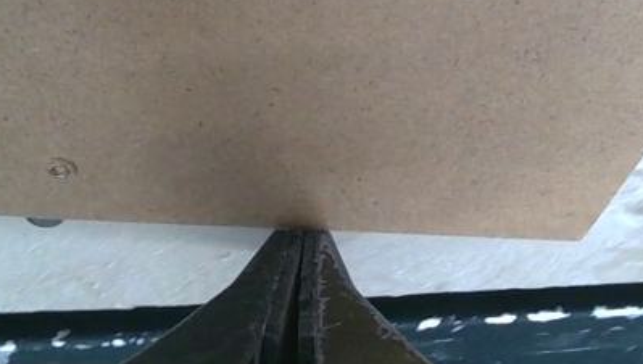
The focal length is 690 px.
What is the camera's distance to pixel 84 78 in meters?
0.112

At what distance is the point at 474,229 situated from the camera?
152 mm

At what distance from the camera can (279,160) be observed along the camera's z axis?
13.1cm

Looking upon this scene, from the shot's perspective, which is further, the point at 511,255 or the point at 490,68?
the point at 511,255

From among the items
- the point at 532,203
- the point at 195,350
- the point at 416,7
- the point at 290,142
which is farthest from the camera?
the point at 532,203

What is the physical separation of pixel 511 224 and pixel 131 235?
81 mm

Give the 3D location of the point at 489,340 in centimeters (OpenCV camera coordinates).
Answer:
(4.8, 4.5, 20.0)

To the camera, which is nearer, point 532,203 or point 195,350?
point 195,350

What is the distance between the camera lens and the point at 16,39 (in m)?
0.105

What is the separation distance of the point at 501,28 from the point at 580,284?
0.299 feet

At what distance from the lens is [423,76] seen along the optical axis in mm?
117

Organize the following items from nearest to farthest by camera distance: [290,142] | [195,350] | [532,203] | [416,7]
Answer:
[195,350]
[416,7]
[290,142]
[532,203]

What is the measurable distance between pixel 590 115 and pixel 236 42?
6.8 cm

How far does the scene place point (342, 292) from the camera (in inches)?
4.14

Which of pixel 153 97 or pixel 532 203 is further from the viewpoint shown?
pixel 532 203

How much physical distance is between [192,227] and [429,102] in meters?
0.057

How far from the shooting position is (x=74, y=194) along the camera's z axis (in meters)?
0.132

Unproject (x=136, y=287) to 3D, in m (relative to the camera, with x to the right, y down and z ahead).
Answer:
(-0.042, 0.023, 0.159)

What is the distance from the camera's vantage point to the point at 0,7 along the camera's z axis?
0.329 feet

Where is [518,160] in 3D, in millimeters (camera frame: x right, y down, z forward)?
(39, -4, 137)

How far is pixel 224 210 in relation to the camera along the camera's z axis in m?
0.140

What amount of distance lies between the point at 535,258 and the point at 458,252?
0.021 meters

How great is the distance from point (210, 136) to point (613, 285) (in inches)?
4.97
